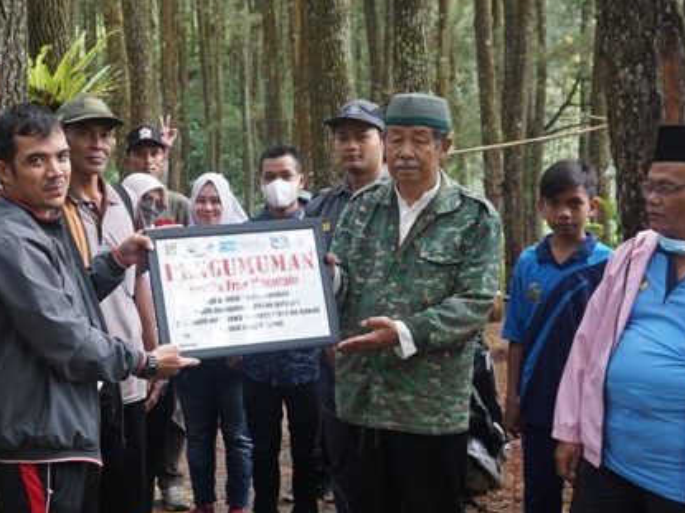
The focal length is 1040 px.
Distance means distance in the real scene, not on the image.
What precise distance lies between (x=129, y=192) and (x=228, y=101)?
103ft

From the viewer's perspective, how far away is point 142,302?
4771 mm

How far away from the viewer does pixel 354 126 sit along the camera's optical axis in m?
4.90

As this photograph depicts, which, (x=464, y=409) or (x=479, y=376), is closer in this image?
(x=464, y=409)

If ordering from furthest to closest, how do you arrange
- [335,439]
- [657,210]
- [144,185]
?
[144,185], [335,439], [657,210]

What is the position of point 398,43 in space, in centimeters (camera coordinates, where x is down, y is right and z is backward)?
(-204, 50, -1033)

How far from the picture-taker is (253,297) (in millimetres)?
4243

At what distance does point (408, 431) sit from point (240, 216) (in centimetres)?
205

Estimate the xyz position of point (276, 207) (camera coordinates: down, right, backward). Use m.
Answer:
(-0.28, -0.38, -5.92)

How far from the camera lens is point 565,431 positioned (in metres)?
4.05

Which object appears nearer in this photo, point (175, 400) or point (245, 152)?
point (175, 400)

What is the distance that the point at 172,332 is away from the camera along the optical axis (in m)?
4.02

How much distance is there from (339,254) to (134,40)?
25.8 ft

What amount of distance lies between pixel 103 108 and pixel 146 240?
0.71 meters

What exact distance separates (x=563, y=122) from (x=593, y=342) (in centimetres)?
2692

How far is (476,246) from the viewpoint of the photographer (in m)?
4.25

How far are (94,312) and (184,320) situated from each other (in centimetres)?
49

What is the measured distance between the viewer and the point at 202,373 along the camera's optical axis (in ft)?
19.0

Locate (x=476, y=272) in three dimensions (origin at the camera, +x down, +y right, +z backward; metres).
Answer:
(0.07, 0.51, -4.21)

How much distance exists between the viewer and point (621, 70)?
4887mm

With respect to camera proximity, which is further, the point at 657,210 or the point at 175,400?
the point at 175,400

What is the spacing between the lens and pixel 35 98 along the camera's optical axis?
7136 mm

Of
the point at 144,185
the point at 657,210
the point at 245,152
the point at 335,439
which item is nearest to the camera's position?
the point at 657,210
